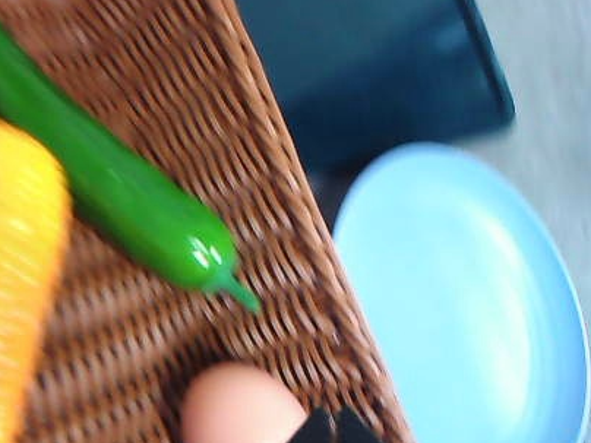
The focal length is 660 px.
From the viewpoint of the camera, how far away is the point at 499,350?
1.297 feet

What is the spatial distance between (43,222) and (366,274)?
7.28 inches

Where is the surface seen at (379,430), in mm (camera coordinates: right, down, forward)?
(33, 82, 255)

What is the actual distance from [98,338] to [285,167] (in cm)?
9.6

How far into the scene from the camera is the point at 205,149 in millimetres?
276

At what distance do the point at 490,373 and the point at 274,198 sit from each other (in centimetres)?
19.9

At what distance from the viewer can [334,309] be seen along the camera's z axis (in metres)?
0.26

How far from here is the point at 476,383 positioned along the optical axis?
375 millimetres

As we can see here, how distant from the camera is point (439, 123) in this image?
434 mm

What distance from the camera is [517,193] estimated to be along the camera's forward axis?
41.9cm

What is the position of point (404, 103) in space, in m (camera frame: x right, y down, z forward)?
(0.068, -0.074, 0.419)

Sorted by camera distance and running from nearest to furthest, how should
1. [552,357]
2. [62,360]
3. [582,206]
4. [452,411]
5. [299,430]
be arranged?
[299,430] → [62,360] → [452,411] → [552,357] → [582,206]

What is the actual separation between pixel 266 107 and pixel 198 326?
9.4 centimetres

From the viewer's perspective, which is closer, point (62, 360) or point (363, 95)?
point (62, 360)

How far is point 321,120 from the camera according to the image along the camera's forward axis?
37.0cm

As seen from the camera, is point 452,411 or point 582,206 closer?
point 452,411

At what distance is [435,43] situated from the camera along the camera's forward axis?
46.0 centimetres

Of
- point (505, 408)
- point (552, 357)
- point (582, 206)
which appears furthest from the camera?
point (582, 206)

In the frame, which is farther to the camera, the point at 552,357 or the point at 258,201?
the point at 552,357

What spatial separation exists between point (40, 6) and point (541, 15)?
1.415ft

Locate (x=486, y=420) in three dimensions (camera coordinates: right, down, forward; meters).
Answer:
(0.110, 0.114, 0.370)

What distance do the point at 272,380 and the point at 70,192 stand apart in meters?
0.10

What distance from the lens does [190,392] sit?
0.816 ft
